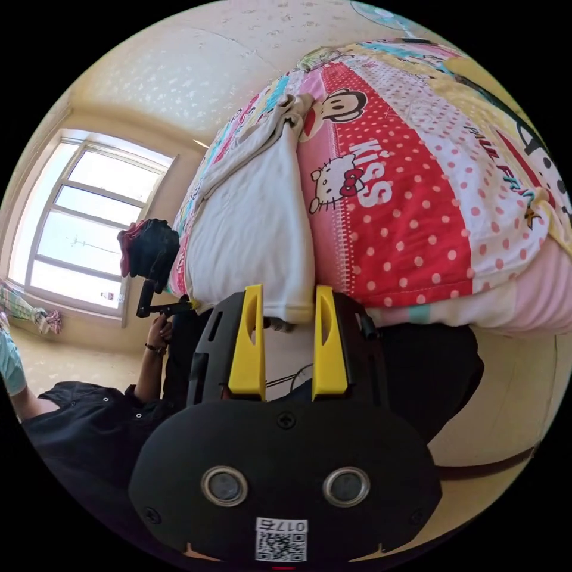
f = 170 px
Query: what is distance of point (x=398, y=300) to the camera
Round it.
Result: ~12cm
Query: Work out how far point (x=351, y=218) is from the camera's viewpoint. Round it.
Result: ~14cm
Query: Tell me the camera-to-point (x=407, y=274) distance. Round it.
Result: ~11cm
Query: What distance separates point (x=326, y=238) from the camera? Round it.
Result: ~16cm
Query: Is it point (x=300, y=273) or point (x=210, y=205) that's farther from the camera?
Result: point (x=210, y=205)
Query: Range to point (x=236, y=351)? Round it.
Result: ~7cm
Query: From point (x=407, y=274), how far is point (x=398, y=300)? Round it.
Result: ~2cm
